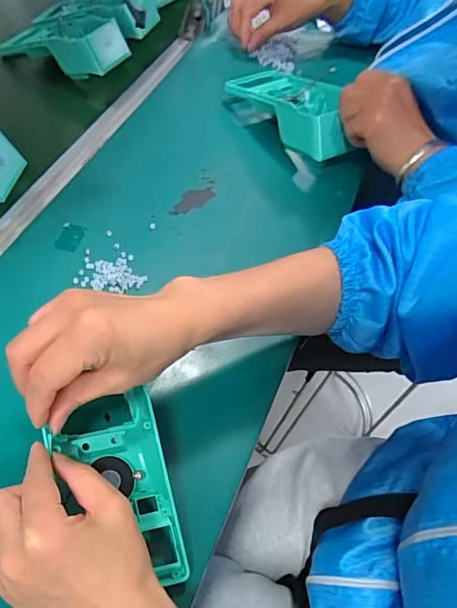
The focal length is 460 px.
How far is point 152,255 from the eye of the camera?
49.0cm

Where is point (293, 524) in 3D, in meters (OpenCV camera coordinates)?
(0.063, 0.232, 0.460)

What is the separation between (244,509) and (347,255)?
0.912ft

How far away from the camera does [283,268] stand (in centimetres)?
37.4

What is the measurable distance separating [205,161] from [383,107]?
189 millimetres

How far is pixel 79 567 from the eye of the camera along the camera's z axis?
0.214 metres

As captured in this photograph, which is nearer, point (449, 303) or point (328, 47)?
point (449, 303)

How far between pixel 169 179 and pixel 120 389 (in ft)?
1.124

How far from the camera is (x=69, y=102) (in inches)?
28.06

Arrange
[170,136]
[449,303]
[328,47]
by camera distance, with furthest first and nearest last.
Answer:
[328,47]
[170,136]
[449,303]

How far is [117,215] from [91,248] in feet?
0.179

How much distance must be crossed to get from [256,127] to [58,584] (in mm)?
620

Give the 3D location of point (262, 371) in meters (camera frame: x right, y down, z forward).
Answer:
(0.023, 0.068, 0.428)

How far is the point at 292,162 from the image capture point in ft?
2.148

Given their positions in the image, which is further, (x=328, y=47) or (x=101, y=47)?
(x=328, y=47)

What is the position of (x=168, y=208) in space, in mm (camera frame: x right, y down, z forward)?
(-77, -95, 545)

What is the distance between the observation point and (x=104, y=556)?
227 millimetres

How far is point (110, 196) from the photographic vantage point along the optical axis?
0.531 m

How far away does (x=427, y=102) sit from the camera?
61.3 cm

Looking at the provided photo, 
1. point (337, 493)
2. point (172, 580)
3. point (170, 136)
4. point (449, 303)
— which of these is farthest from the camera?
point (170, 136)

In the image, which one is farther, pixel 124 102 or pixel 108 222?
pixel 124 102

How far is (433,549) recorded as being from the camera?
0.861 feet

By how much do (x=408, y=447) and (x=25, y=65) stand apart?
732 millimetres
